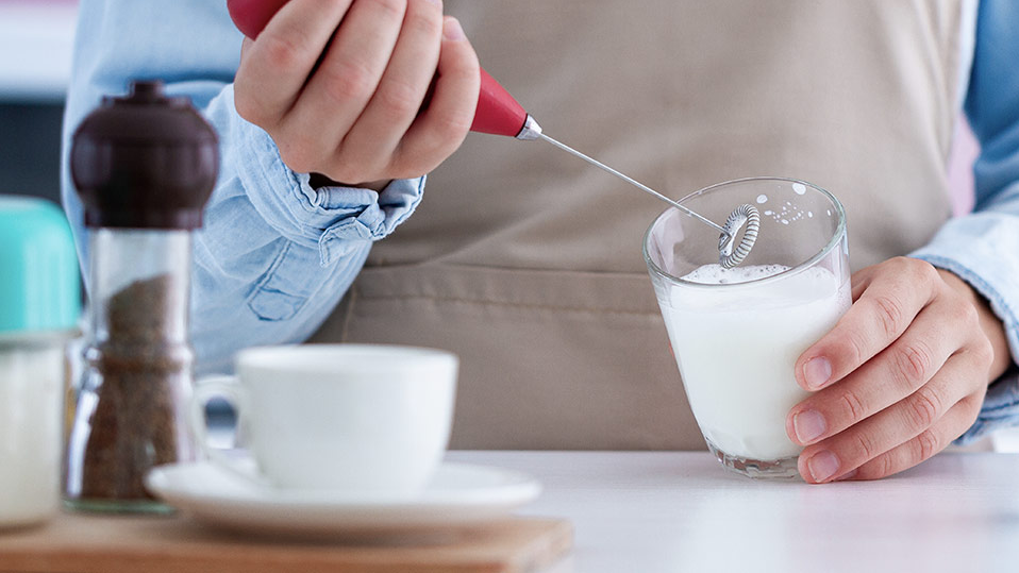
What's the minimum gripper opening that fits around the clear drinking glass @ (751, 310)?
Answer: Approximately 71 millimeters.
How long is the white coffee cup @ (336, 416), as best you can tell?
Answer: It comes to about 75 millimeters.
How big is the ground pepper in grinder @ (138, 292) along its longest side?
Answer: close to 133 millimeters
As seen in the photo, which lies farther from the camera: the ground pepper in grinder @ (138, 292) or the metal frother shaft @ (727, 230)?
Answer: Farther: the metal frother shaft
